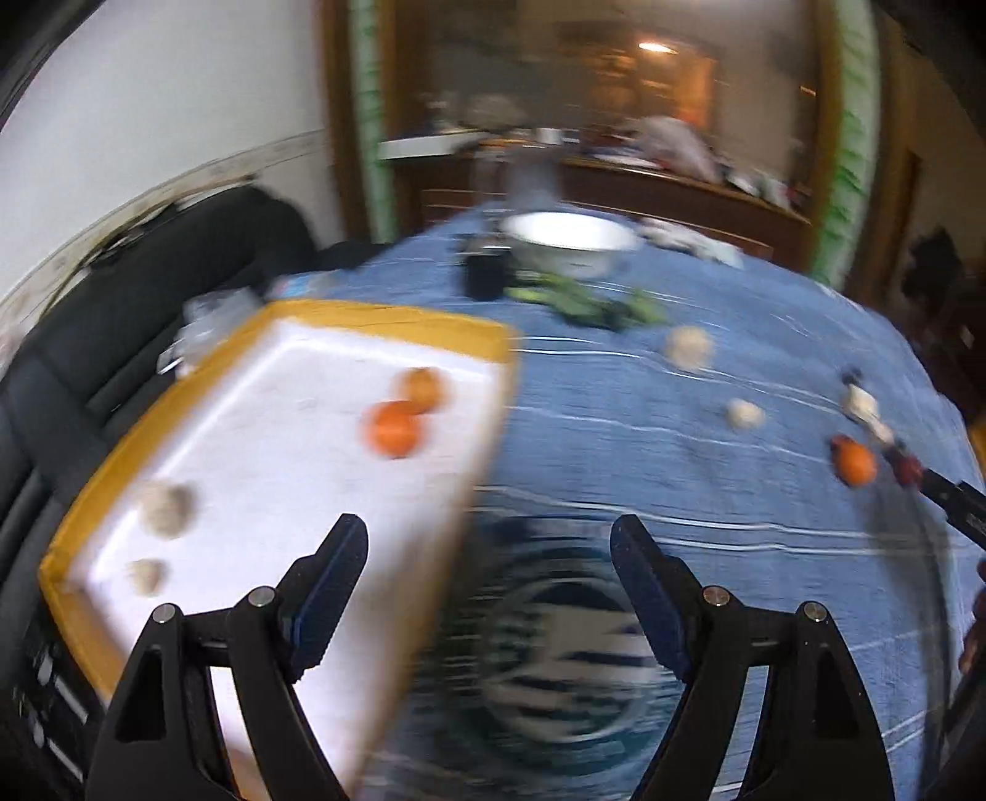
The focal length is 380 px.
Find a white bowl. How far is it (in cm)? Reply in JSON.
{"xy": [577, 257], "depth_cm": 33.2}
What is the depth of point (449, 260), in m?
0.41
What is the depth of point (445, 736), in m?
0.11
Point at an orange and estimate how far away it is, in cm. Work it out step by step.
Position in the image: (392, 426)
Edge pixels: (394, 401), (394, 458)
Apparent span = 458 - 401 = 57 px
True span ≈ 3.1 cm
Distance = focal length * true span / apparent span = 380 * 3.1 / 57 = 20.7 cm
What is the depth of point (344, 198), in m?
1.03
